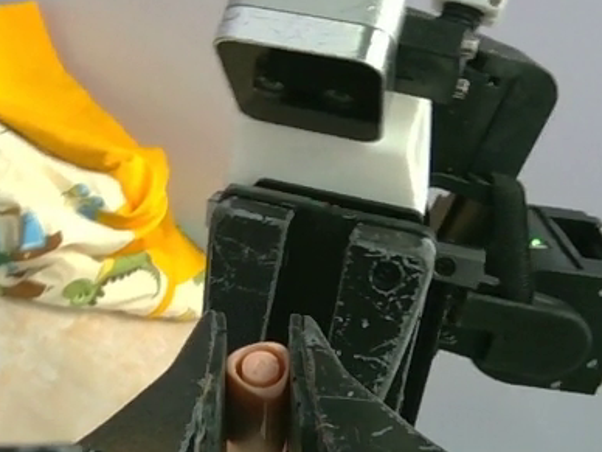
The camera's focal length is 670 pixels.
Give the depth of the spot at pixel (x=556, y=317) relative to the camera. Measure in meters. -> Approximately 0.25 meters.
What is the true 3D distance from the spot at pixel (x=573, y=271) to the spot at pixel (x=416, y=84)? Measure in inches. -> Somewhere around 5 inches.
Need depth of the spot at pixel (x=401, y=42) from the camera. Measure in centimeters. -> Estimated at 16 centimeters.
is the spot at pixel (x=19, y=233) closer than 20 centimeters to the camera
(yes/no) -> no
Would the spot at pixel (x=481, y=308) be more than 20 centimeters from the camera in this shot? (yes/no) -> yes
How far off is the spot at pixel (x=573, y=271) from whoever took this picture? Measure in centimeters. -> 26 centimeters or so.
